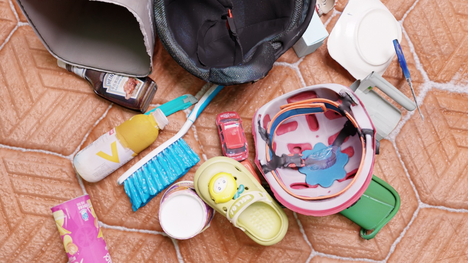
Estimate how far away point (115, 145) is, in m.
0.609
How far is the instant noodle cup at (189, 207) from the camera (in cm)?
62.8
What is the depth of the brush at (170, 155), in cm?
66.4
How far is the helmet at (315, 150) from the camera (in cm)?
60.7
